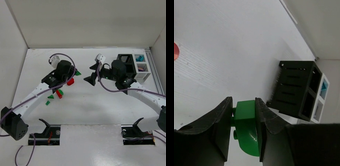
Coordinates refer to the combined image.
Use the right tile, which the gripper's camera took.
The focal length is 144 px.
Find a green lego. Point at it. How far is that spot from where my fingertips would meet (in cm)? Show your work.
Where the fingertips would meet: pixel (243, 100), depth ≈ 14.9 cm
Green lego: pixel (247, 123), depth ≈ 12.9 cm
Ahead = object depth - fingertip depth = 12.9 - 14.9 = -2.0 cm
Right of the fingertips ≈ 0.4 cm
Down from the fingertips ≈ 1.8 cm
Straight-line distance = √(ahead² + right² + down²) = √((-2.0)² + 0.4² + 1.8²) = 2.7 cm
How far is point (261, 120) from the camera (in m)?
0.09
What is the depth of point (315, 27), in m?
0.63
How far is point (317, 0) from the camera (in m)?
0.51
